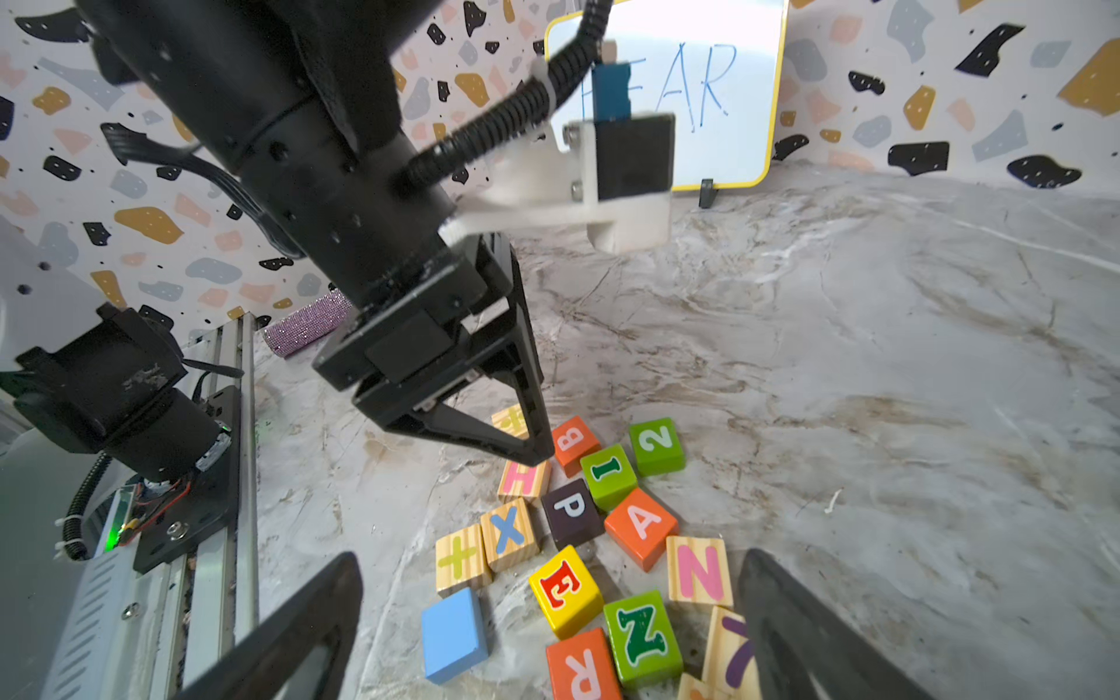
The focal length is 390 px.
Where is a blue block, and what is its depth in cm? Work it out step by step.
Position in the image: (452, 630)
Endpoints: (422, 641), (484, 630)
Apparent size = √((484 - 422)² + (641 - 630)²) = 63 px
Physical size ≈ 3.3 cm
Depth = focal length × physical size / apparent size = 390 × 3.3 / 63 = 20.4 cm
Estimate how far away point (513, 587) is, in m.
0.228
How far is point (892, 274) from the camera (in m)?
0.333
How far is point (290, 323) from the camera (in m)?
0.478
